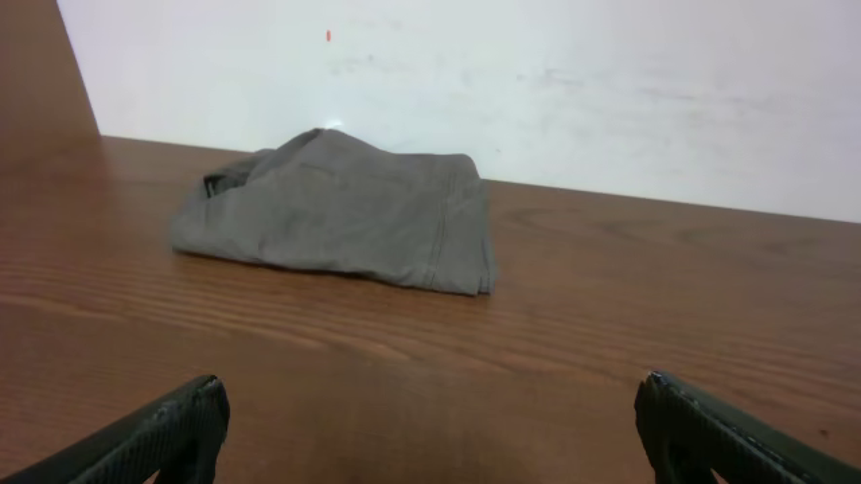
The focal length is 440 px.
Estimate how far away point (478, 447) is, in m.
0.263
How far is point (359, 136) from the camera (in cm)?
58.8
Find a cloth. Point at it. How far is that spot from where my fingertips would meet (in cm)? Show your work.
Where the fingertips would meet: pixel (429, 398), depth ≈ 9.5 cm
Cloth: pixel (337, 206), depth ≈ 45.0 cm
Forward = object depth − fingertip depth = 45.0 − 9.5 = 35.5 cm
Right of the fingertips ≈ -9.9 cm
Down from the fingertips ≈ -7.2 cm
Distance = √(forward² + right² + down²) = √(35.5² + (-9.9)² + (-7.2)²) = 37.6 cm
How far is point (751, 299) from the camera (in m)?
0.418
